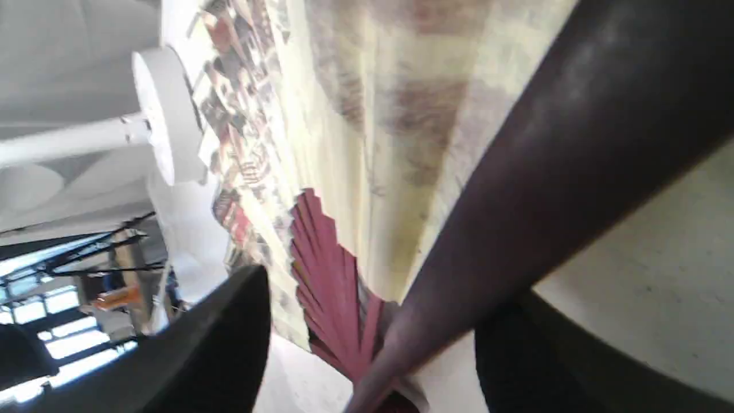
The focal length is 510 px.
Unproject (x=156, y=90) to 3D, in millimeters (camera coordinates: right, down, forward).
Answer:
(-192, -92, 461)

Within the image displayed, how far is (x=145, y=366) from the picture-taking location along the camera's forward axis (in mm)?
73

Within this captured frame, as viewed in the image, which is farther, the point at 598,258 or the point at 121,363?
the point at 598,258

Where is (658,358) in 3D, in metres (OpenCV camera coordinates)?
(0.072, 0.041, 0.129)

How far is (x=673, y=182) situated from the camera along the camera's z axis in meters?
0.115

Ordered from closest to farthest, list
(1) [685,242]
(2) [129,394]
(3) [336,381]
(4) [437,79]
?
(2) [129,394] → (1) [685,242] → (4) [437,79] → (3) [336,381]

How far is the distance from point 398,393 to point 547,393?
18.1 cm

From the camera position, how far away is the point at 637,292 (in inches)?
5.12

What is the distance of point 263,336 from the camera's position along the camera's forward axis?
0.113 metres

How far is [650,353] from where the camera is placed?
0.131m

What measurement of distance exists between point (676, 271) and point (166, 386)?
0.364 ft

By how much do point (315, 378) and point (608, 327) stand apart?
0.252 metres

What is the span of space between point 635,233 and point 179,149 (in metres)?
0.431

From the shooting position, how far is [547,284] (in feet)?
0.507

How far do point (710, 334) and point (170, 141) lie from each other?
447 millimetres

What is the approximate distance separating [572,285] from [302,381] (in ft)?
0.914

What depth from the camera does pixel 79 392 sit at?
65 mm

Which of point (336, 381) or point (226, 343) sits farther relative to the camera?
point (336, 381)

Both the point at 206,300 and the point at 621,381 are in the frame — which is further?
the point at 206,300

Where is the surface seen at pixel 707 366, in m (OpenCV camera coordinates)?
(0.078, 0.040, 0.119)

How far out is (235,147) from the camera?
0.385m

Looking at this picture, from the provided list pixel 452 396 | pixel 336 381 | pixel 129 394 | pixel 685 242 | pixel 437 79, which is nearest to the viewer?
pixel 129 394

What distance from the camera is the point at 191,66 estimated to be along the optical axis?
0.447 meters
